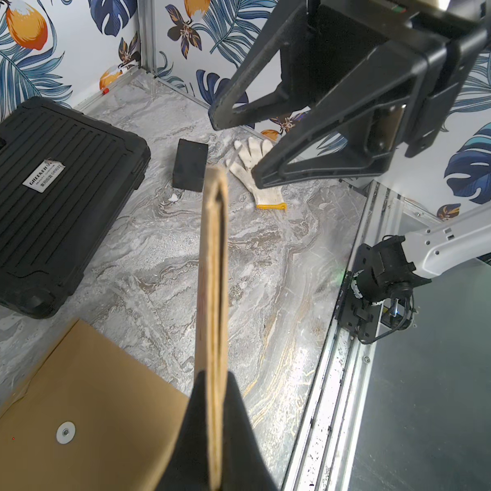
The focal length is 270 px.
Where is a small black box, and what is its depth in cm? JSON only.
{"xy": [192, 152], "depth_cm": 63.6}
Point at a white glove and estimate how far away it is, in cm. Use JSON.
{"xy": [269, 198], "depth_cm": 64.5}
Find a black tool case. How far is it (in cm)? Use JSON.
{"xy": [10, 241], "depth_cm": 42.2}
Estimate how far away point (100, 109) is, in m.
0.696
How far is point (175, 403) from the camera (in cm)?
42.5
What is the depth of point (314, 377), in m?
0.481
